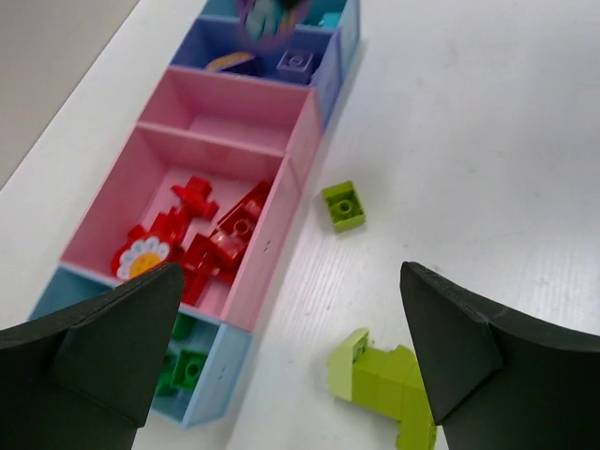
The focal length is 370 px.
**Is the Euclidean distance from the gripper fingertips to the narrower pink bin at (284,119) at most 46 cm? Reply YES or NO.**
YES.

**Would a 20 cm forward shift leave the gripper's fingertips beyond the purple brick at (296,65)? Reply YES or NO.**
NO.

